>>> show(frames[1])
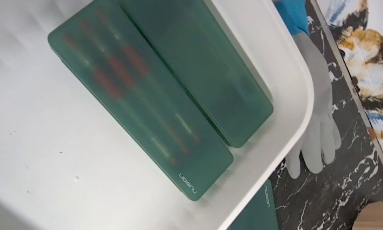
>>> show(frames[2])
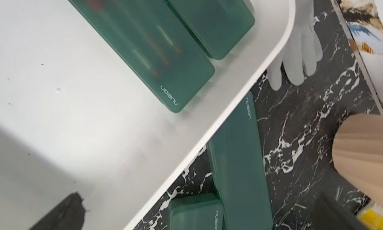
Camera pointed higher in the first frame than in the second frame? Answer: yes
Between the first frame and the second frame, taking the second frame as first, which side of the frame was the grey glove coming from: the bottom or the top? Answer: the top
